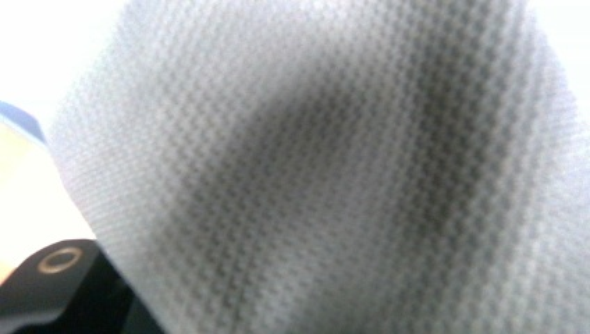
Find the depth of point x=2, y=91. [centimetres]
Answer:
I'd say 23.8 centimetres.
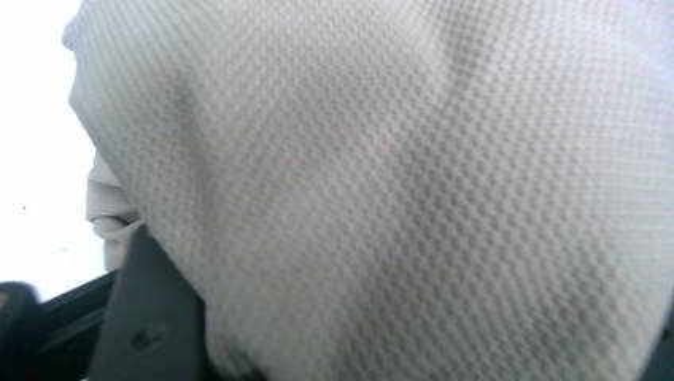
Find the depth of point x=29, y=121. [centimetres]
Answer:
I'd say 14.0 centimetres.
